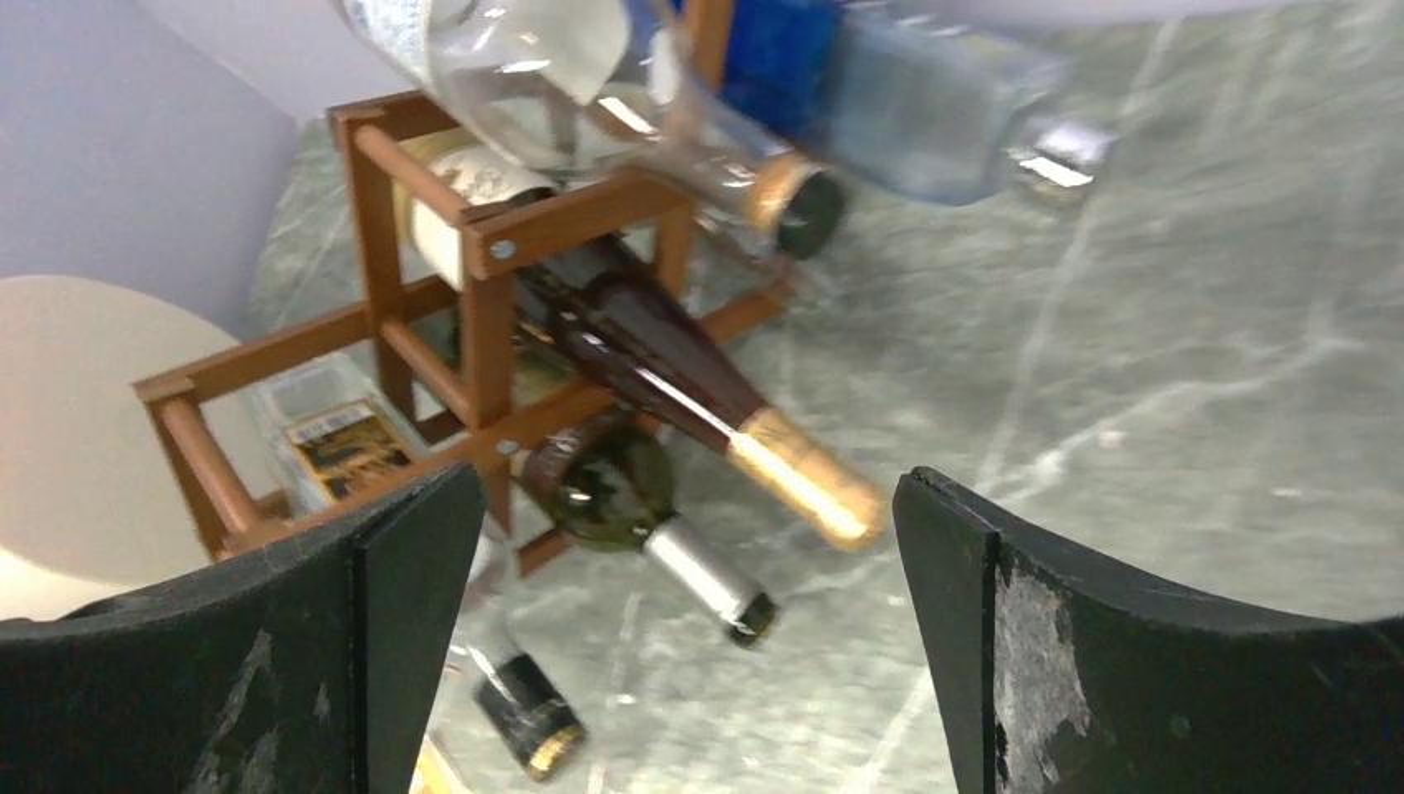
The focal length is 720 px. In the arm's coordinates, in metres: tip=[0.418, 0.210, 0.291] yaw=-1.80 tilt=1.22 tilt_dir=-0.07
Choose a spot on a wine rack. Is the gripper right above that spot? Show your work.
Wine rack: pixel (519, 235)
Where the gripper would land: (852, 550)
Offset right in the image: about -0.098 m
Offset up in the image: about 0.113 m
Image right, in the arm's axes = (cos(yaw), sin(yaw)) = (cos(-1.80), sin(-1.80)) = (-0.227, -0.974)
Image up, in the arm's axes = (-sin(yaw), cos(yaw)) = (0.974, -0.227)
Move = offset right * image right + offset up * image up = -0.098 * (-0.227, -0.974) + 0.113 * (0.974, -0.227) = (0.132, 0.070) m
New position = tip + move = (0.418, 0.210) + (0.132, 0.070) = (0.550, 0.280) m
Length of the move = sqrt(0.132^2 + 0.070^2) = 0.149 m
Lined up (within 0.02 m)? 0.149 >= 0.02, so no
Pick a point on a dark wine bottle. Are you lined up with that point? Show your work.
Dark wine bottle: pixel (596, 310)
Where the gripper would land: (852, 550)
Offset right in the image: about -0.099 m
Offset up in the image: about 0.105 m
Image right, in the arm's axes = (cos(yaw), sin(yaw)) = (cos(-1.80), sin(-1.80)) = (-0.227, -0.974)
Image up, in the arm's axes = (-sin(yaw), cos(yaw)) = (0.974, -0.227)
Move = offset right * image right + offset up * image up = -0.099 * (-0.227, -0.974) + 0.105 * (0.974, -0.227) = (0.125, 0.073) m
New position = tip + move = (0.418, 0.210) + (0.125, 0.073) = (0.543, 0.283) m
Length of the move = sqrt(0.125^2 + 0.073^2) = 0.145 m
Lined up (within 0.02 m)? 0.145 >= 0.02, so no
